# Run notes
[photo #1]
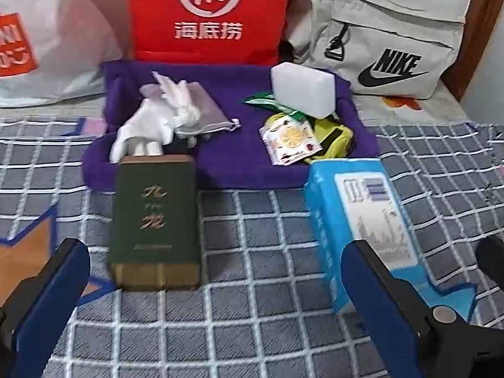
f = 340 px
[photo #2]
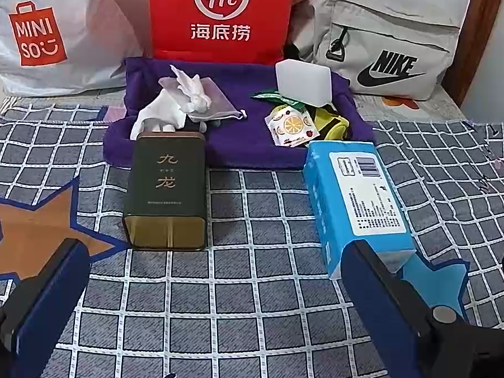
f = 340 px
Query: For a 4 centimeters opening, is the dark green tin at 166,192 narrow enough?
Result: No.
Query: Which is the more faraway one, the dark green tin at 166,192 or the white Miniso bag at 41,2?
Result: The white Miniso bag.
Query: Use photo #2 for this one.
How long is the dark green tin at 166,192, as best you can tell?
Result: 13.0 centimeters.
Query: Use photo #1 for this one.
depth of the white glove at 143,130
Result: 39.6 centimeters.
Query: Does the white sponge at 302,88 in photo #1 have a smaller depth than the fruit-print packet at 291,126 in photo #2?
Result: Yes.
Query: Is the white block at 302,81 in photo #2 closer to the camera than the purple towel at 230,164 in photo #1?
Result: No.
